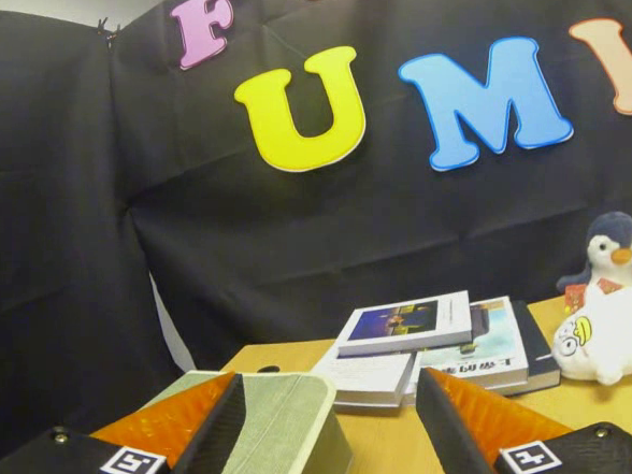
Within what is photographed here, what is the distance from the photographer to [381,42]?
61.8 centimetres

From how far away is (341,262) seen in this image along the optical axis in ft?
2.518

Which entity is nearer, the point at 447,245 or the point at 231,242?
the point at 447,245

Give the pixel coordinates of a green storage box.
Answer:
(278, 472)

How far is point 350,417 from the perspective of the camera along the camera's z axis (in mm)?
472

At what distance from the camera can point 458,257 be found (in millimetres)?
694

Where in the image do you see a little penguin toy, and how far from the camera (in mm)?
[614,252], 366 mm

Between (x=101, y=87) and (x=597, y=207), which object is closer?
(x=597, y=207)

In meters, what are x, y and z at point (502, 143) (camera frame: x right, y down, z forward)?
(0.376, -0.216, 0.605)

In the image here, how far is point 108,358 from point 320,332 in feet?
1.849

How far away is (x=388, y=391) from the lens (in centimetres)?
41.8

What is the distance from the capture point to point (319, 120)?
0.699 metres

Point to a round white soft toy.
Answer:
(617, 334)

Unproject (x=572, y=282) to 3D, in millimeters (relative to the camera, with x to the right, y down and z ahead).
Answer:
(410, 87, 440)

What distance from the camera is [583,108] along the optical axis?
52.1cm

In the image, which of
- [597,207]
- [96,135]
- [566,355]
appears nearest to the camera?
[566,355]

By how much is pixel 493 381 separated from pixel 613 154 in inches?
24.08

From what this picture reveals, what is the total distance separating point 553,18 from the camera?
474mm

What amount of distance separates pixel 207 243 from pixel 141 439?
2.608 feet

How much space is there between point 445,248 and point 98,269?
0.835 m
